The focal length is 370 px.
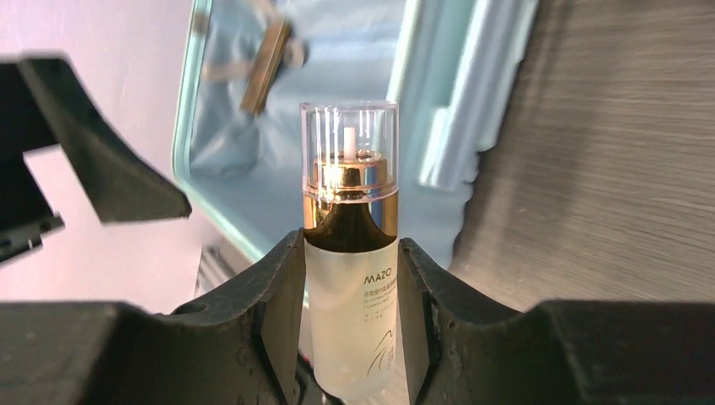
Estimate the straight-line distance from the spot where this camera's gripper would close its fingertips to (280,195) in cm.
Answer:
33.4

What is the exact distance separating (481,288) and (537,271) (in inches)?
1.78

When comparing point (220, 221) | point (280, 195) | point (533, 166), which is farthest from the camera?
point (280, 195)

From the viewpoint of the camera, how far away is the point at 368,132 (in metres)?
0.118

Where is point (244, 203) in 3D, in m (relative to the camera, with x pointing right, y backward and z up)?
(-0.130, -0.411, 0.000)

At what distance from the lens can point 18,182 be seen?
0.668 ft

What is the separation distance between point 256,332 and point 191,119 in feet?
1.657

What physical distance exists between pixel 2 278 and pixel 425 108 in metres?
0.697

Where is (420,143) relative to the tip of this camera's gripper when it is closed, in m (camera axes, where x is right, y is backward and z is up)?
(0.037, -0.054, 0.050)

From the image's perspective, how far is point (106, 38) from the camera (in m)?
0.539

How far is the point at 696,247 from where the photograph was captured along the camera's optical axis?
18.7cm

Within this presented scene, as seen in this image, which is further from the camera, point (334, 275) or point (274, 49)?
point (274, 49)

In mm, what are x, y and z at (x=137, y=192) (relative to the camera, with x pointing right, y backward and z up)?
(-121, -197, 6)

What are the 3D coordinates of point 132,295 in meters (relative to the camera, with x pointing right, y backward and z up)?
(-0.425, -0.676, -0.172)

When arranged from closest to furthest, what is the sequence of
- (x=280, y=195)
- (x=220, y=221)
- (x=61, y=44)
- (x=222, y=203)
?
(x=220, y=221), (x=222, y=203), (x=280, y=195), (x=61, y=44)

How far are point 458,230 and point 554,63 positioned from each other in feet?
0.434

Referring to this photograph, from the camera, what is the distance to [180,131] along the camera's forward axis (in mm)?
500

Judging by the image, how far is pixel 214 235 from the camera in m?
0.740

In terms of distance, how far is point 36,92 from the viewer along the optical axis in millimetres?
197

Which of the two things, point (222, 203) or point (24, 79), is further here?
point (222, 203)

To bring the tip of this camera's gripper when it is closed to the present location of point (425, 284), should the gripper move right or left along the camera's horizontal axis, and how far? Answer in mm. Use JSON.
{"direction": "right", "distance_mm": 20}

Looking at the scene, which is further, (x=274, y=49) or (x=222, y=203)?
(x=274, y=49)

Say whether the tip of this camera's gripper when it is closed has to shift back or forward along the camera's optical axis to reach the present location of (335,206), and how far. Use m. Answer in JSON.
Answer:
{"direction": "back", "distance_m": 0.027}

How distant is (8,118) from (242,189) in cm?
28.9

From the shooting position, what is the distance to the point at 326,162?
121 mm

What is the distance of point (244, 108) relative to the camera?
1.687ft

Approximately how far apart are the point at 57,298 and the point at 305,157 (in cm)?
70.1
